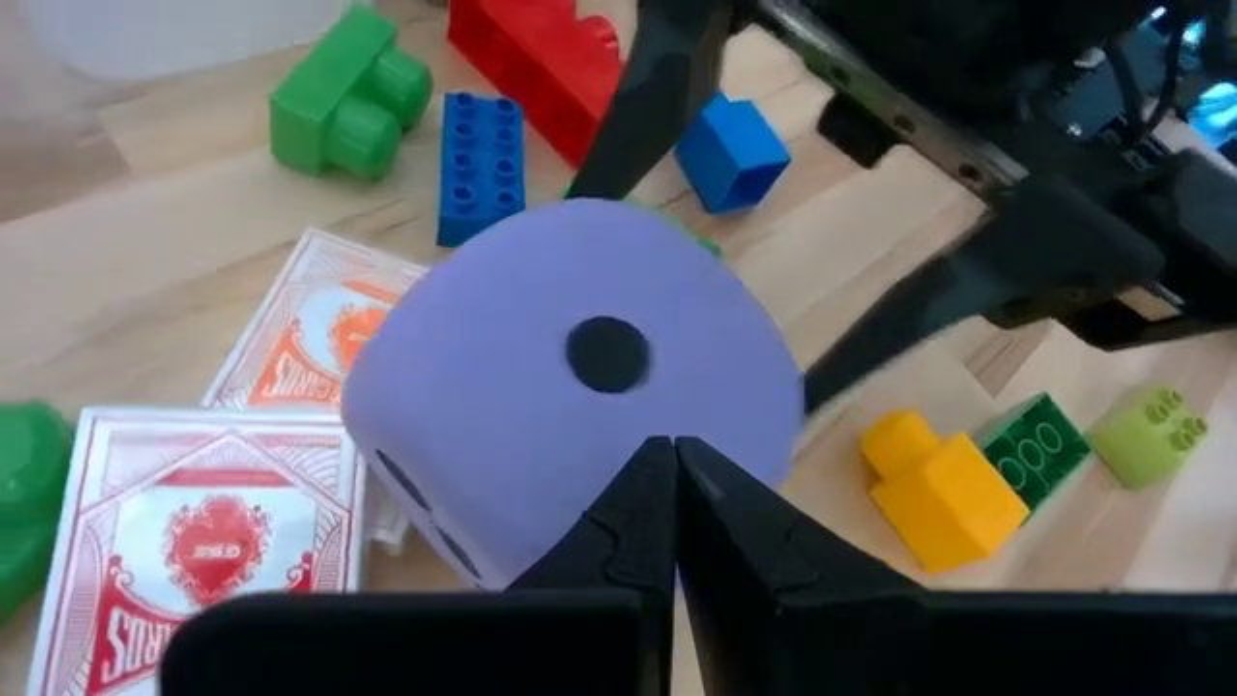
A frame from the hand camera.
the green brick at (350, 97) maximum length = 6.1 centimeters.
